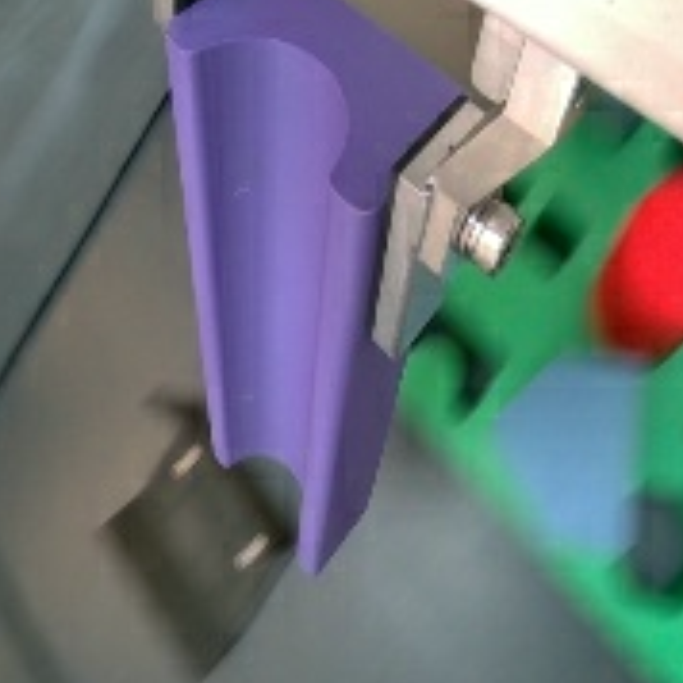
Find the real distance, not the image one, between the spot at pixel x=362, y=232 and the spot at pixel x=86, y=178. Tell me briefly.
I'd say 475 millimeters.
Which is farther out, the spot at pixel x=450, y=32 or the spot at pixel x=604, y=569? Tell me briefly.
Probably the spot at pixel x=450, y=32.
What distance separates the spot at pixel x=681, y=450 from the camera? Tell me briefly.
356 millimeters from the camera.
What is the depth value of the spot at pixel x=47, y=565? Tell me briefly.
Depth: 505 millimeters.
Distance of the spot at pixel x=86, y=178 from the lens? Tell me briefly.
The depth is 513 millimeters.
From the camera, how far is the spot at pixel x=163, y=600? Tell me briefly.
Roughly 444 millimeters from the viewpoint.
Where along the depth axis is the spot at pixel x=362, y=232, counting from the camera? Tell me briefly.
It's roughly 110 millimeters from the lens.
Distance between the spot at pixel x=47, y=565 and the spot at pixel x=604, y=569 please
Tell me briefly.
roughly 436 millimeters
